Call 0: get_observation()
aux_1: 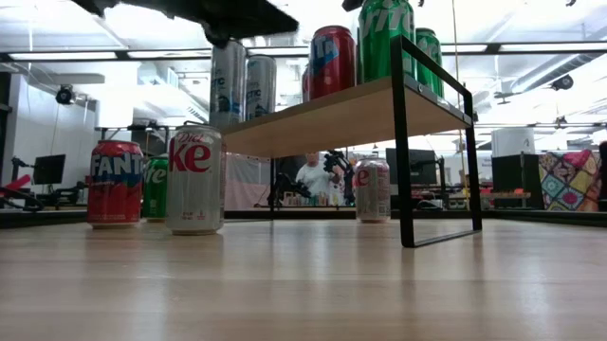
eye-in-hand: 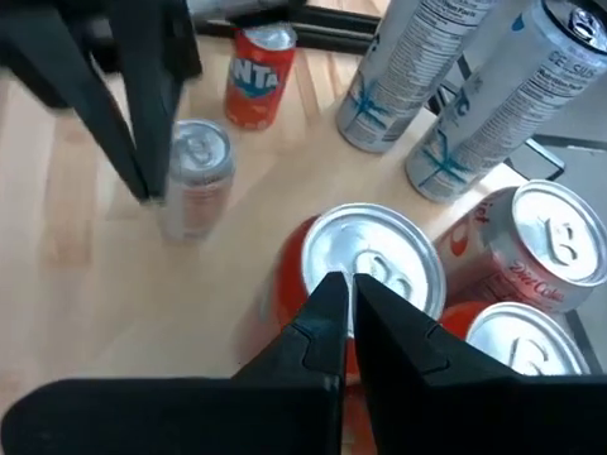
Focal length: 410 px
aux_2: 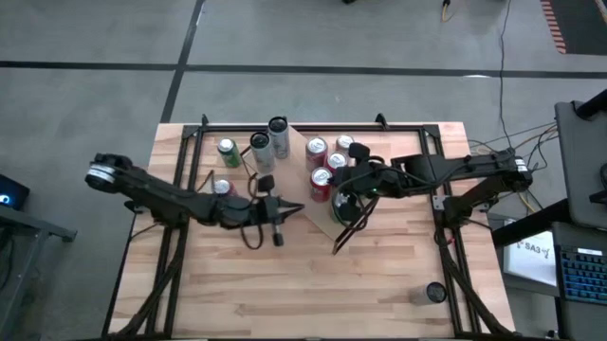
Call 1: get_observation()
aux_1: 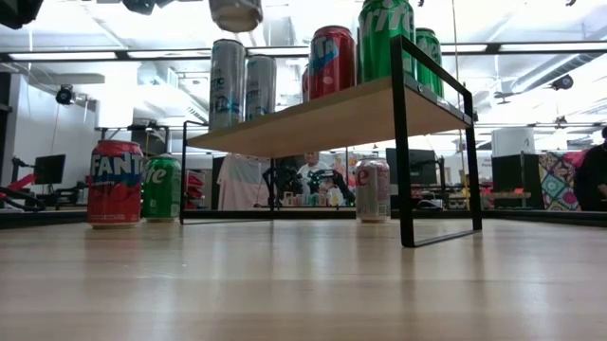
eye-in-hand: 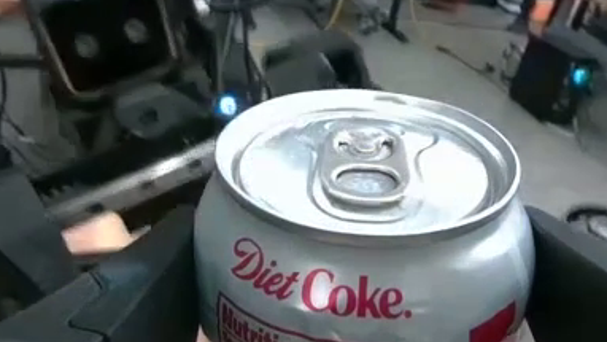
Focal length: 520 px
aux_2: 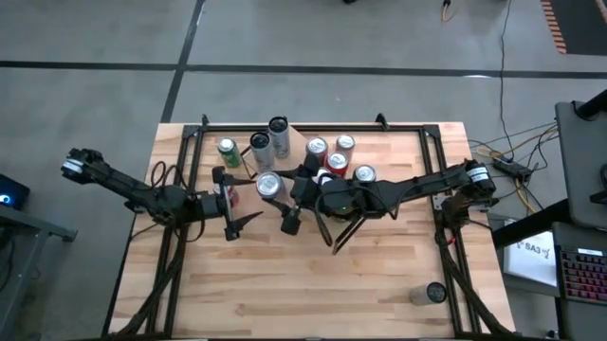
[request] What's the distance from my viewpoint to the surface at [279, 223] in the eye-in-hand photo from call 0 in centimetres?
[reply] 28.3 cm.
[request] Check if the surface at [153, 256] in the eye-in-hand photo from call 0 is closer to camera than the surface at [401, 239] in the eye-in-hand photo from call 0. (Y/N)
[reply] N.
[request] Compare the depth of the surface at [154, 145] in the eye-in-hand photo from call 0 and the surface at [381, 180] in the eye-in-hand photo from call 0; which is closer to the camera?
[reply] The surface at [154, 145] in the eye-in-hand photo from call 0.
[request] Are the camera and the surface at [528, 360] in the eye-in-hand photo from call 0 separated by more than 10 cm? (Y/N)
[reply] Y.
